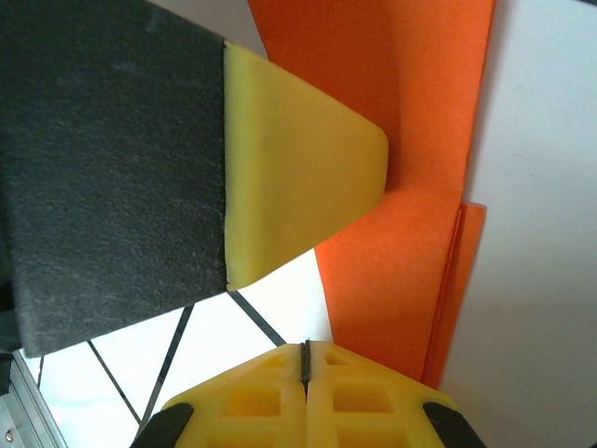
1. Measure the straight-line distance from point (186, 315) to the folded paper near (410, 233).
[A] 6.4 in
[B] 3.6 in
B
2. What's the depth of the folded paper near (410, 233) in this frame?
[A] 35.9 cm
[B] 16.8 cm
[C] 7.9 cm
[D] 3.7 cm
C
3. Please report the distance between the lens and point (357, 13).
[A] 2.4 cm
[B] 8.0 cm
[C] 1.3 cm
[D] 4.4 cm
B
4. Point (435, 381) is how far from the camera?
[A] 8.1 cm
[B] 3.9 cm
A
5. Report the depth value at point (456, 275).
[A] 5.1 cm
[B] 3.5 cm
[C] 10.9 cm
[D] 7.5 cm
D
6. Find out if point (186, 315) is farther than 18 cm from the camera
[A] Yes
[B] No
B
